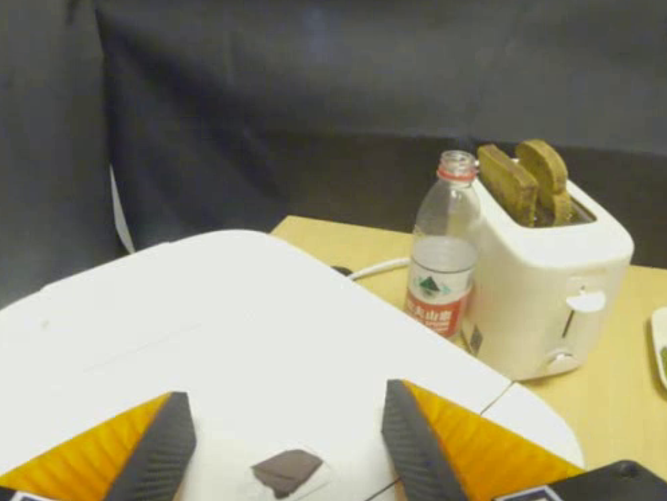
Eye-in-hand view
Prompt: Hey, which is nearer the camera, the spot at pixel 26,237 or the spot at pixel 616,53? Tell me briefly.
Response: The spot at pixel 616,53 is closest.

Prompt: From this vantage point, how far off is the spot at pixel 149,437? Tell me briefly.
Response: Approximately 11.4 cm.

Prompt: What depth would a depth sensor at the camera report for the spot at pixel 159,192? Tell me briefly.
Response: 66.1 cm, roughly.

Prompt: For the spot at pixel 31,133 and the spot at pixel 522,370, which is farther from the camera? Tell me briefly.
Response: The spot at pixel 31,133 is the farther one.

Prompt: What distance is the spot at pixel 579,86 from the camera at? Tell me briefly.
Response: I'd say 38.6 cm.

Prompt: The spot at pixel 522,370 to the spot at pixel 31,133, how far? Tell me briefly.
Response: Close to 64.8 cm.

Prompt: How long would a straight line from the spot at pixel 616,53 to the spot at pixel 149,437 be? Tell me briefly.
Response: That's roughly 53.4 cm.

